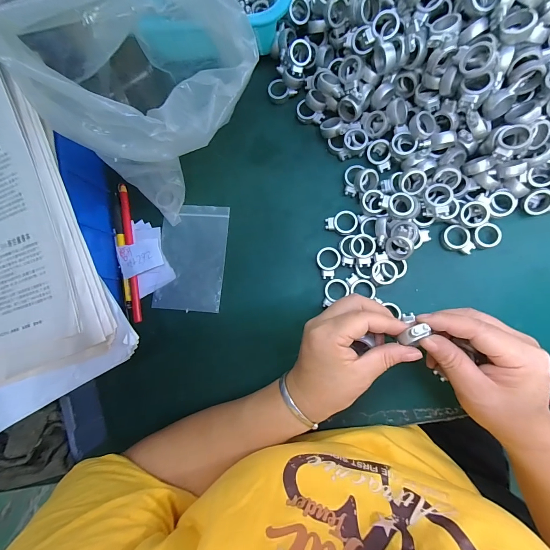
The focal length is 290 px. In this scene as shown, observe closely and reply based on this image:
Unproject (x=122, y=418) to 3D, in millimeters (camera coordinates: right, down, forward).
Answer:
(-173, 162, 329)

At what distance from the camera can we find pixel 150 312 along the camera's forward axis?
1.107 ft

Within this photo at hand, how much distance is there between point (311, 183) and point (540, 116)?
220mm

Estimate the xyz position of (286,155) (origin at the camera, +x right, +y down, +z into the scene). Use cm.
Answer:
(1.3, -14.3, 34.6)

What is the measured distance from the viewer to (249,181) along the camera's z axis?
34.9 cm

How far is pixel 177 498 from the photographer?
219mm

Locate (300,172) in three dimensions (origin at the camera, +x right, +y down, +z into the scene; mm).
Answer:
(30, -121, 341)

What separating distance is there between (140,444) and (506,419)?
0.307m

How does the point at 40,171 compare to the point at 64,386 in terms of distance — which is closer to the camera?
the point at 40,171

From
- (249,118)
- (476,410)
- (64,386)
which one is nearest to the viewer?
(476,410)

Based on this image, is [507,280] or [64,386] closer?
[64,386]

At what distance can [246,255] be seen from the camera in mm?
336

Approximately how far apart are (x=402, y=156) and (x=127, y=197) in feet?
1.042

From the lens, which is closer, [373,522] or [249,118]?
[373,522]

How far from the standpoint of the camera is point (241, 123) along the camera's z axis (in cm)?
36.0

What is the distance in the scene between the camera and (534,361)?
20.3 cm

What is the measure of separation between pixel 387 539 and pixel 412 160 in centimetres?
31.6

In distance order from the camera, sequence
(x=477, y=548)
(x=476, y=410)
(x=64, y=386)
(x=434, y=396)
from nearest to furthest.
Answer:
(x=477, y=548) < (x=476, y=410) < (x=64, y=386) < (x=434, y=396)

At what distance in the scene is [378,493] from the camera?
0.205 meters

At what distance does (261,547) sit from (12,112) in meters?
0.343

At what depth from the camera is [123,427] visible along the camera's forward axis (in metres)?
0.326

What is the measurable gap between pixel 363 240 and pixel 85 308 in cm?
26.5

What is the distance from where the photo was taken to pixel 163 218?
34.3 cm
